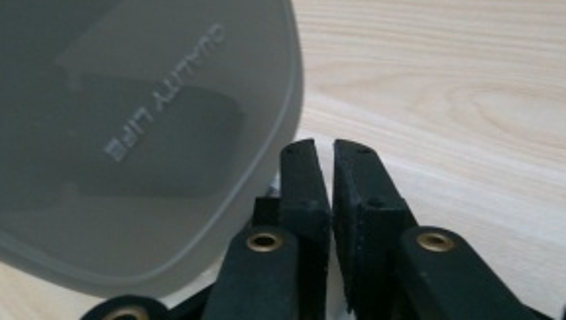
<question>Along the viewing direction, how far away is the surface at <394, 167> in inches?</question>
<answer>8.6 in</answer>
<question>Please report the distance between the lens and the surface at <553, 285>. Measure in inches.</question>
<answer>6.6 in</answer>
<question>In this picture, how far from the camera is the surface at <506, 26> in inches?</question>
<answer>9.8 in</answer>
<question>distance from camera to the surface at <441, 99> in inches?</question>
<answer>9.2 in</answer>
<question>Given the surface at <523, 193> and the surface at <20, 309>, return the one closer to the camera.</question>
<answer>the surface at <523, 193></answer>
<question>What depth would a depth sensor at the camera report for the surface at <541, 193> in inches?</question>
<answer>7.4 in</answer>
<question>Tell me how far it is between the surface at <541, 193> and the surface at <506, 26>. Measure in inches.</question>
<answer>4.5 in</answer>
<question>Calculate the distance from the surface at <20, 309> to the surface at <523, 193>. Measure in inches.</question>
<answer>10.5 in</answer>
